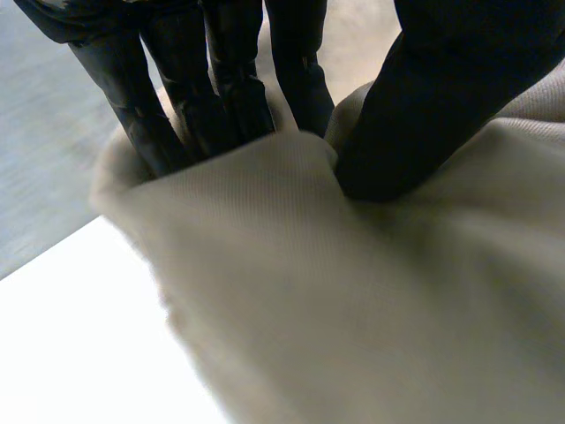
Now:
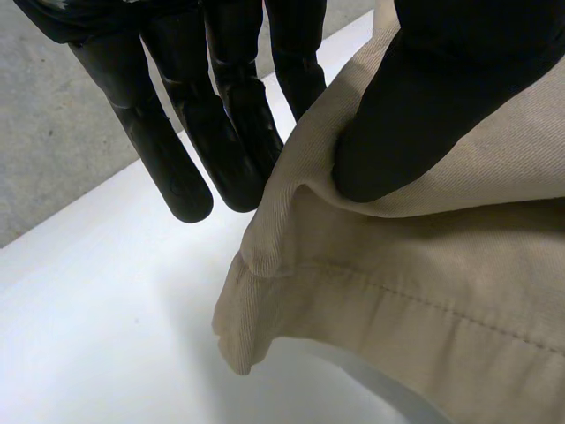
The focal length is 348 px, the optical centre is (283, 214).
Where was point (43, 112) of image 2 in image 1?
out of view
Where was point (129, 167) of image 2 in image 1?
[18, 270]
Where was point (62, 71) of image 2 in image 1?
out of view
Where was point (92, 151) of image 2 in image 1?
out of view
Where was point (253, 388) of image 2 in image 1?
out of view
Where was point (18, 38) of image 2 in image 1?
out of view
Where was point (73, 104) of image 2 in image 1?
out of view
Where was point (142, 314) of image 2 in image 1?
out of view
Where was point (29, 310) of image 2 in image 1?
out of view
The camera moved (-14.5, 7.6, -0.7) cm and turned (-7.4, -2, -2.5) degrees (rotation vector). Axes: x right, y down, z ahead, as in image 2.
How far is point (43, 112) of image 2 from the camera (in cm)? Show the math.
Match in image 1: out of view, so can't triangulate
Estimated depth ≈ 49.3 cm
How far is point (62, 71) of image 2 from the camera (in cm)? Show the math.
Match in image 1: out of view, so can't triangulate
Estimated depth ≈ 49.2 cm
